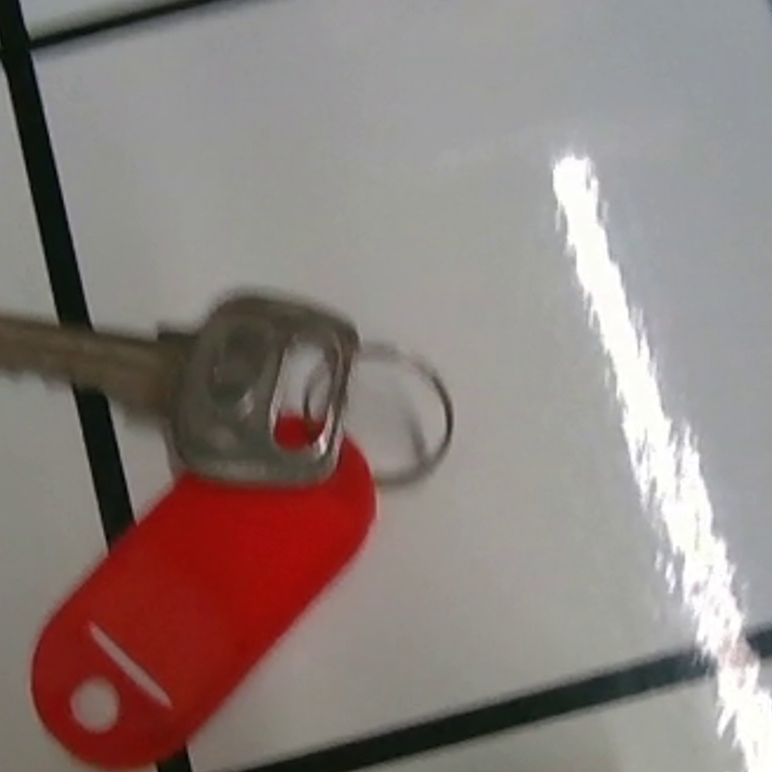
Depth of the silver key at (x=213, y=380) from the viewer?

11.3 cm.

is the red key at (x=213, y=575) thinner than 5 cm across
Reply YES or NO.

YES.

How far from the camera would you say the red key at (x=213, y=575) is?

10.9 cm.

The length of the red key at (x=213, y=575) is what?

3.9 cm.

